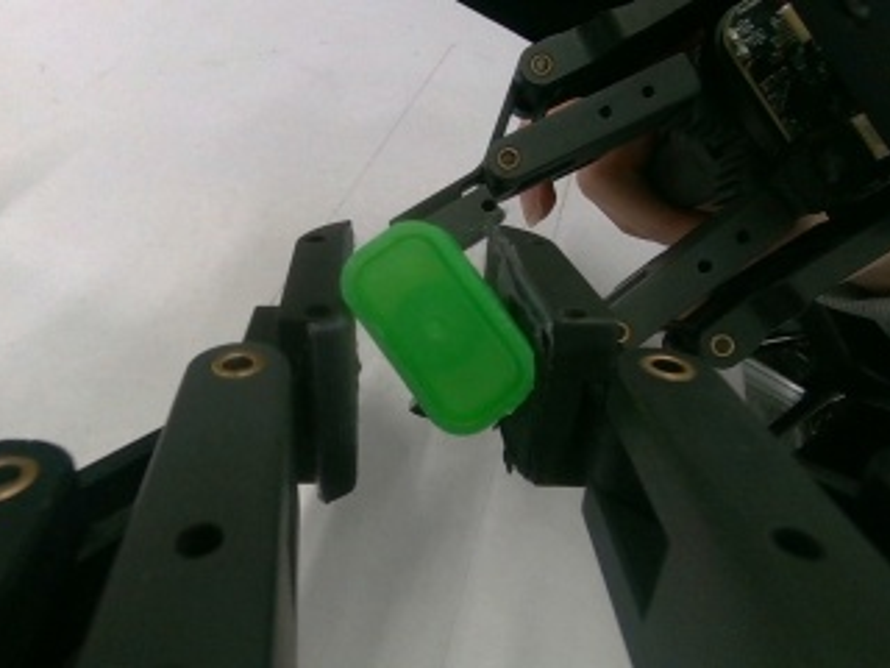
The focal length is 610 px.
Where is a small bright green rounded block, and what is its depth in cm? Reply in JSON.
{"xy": [421, 299], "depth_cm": 8.6}
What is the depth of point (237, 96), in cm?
26.6
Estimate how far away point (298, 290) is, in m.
0.093
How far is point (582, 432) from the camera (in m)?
0.090
